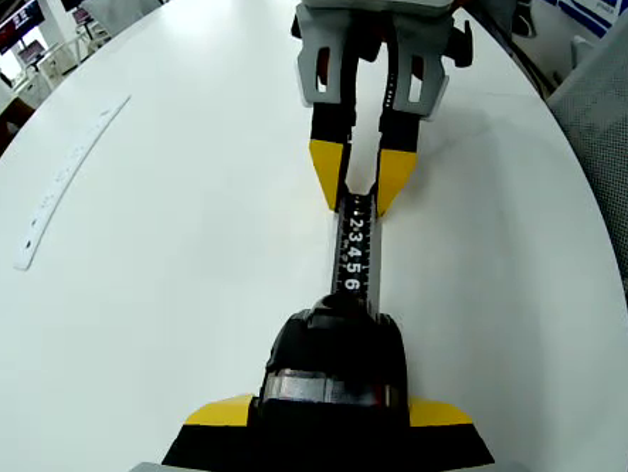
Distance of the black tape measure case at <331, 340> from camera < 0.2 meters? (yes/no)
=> Yes
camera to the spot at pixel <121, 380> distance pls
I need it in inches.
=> 6.1 inches
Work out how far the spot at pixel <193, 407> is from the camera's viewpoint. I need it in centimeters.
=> 14.4 centimeters
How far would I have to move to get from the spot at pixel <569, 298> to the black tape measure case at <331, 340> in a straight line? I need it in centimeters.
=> 17.4 centimeters
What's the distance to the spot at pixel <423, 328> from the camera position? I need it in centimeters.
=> 15.3 centimeters
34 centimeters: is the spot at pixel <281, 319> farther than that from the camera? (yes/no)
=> No
